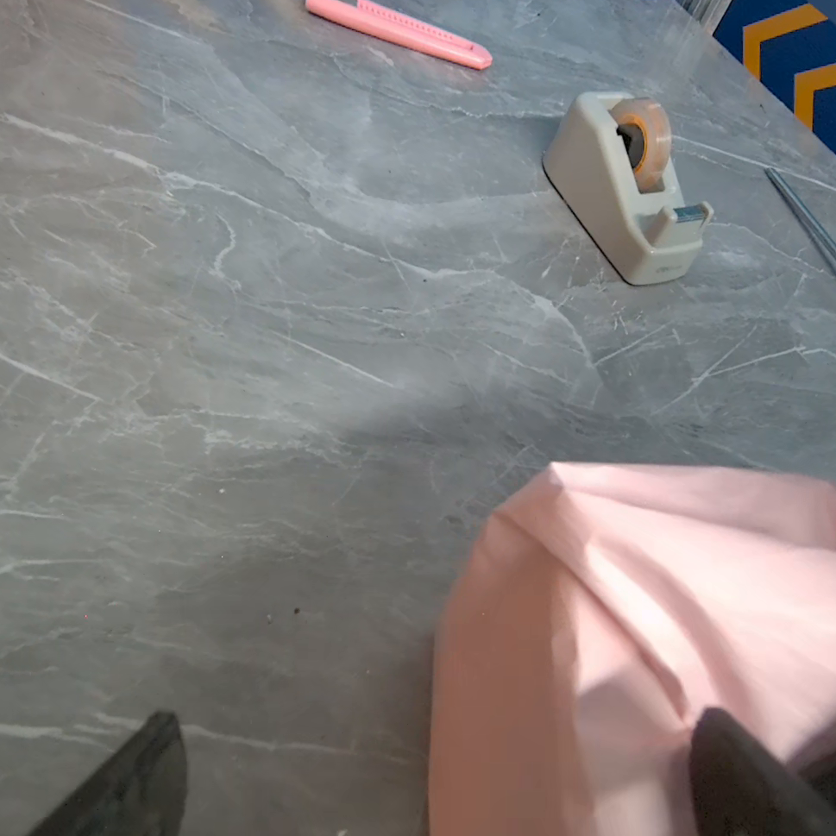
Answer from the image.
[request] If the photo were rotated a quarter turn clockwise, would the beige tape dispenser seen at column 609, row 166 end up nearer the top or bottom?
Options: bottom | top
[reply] bottom
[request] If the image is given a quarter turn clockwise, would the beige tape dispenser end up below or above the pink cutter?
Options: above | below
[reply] below
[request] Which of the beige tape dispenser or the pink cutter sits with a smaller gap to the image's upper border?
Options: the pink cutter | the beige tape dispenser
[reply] the pink cutter
